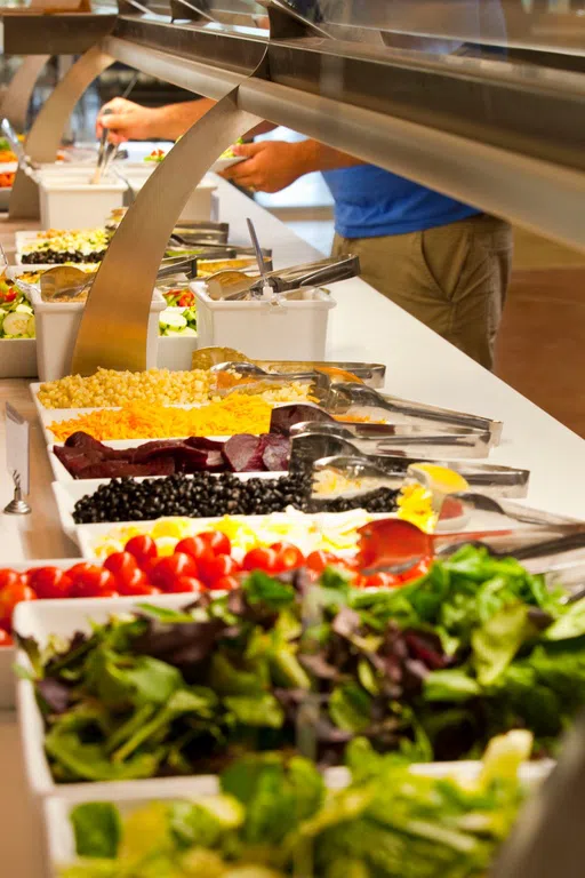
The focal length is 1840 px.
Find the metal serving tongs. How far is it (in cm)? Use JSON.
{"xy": [400, 468], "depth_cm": 179.6}
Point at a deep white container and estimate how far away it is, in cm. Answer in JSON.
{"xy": [266, 325], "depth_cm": 222.6}
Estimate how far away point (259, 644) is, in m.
1.314
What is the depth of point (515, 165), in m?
1.360
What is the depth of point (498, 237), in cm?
290.3
